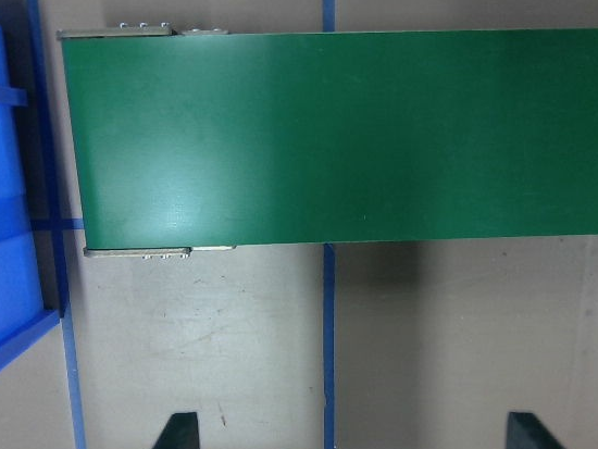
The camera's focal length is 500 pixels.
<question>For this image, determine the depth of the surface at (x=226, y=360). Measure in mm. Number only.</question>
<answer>473</answer>
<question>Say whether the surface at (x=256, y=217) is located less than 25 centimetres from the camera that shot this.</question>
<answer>No.</answer>
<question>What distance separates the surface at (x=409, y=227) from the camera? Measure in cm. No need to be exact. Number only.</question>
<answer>38</answer>
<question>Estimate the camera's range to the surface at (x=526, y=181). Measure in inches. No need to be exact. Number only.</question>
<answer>15</answer>
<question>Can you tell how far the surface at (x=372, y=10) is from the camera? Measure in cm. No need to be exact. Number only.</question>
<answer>42</answer>
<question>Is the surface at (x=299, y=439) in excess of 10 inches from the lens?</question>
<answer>Yes.</answer>
